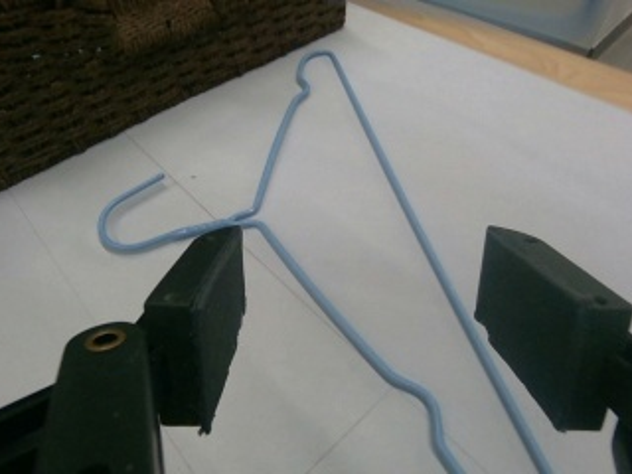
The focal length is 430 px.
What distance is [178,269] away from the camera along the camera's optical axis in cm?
8.0

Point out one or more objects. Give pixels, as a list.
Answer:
- hanger (378, 149)

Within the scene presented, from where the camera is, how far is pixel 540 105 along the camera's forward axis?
1.126ft

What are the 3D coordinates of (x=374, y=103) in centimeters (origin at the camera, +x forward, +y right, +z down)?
(35.6, 4.9, -11.1)

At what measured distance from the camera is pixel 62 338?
9.14 inches

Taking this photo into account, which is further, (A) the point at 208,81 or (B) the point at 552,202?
(A) the point at 208,81

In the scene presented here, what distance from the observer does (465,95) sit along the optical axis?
35.6 centimetres

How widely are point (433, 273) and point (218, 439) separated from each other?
0.14 meters

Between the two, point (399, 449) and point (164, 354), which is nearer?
point (164, 354)

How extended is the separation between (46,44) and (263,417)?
267mm

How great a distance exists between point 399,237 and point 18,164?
0.27 meters

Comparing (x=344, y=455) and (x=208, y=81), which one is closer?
(x=344, y=455)

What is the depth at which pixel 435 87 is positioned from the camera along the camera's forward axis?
0.36 meters

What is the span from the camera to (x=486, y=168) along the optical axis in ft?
0.98

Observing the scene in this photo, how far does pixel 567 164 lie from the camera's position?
0.30m

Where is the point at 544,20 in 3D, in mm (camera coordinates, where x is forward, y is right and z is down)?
(1548, 838, -794)

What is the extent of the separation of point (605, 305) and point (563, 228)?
22.4cm

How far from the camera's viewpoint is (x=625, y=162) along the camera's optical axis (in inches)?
11.69
